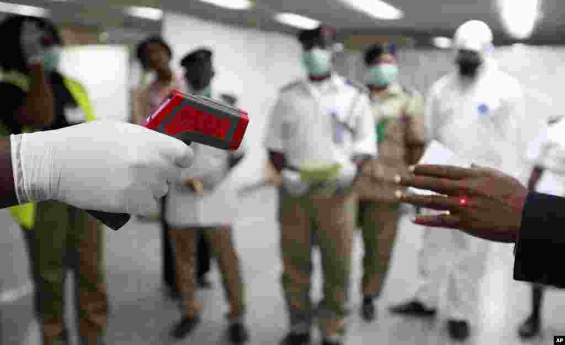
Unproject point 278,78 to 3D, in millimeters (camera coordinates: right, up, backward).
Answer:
(-43, 987, -5391)

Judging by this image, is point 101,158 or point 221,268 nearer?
point 101,158

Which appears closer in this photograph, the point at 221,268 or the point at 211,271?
the point at 221,268

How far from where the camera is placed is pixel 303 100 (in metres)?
2.07

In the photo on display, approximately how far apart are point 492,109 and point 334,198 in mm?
723

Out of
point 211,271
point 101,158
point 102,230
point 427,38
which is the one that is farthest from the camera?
point 427,38

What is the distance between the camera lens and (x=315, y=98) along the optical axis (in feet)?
6.73

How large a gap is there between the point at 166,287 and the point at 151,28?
1974 mm

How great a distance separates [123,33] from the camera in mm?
4426

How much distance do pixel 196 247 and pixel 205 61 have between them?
80 centimetres

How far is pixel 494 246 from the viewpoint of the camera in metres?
3.51

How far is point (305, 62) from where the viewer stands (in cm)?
212

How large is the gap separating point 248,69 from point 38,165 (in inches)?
170

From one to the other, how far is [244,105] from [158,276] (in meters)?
2.41

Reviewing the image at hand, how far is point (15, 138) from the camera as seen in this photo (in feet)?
2.54

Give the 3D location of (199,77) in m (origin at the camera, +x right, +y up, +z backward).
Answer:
(-0.32, 0.37, -2.00)

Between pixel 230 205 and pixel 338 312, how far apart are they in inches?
25.0

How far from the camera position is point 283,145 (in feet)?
7.03

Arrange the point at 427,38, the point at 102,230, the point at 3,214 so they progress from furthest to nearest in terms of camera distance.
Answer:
the point at 3,214, the point at 427,38, the point at 102,230

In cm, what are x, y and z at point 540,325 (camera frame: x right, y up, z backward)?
(120, -71, -240)

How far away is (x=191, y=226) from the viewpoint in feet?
7.11

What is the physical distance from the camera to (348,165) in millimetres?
2049

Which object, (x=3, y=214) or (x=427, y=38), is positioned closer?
(x=427, y=38)
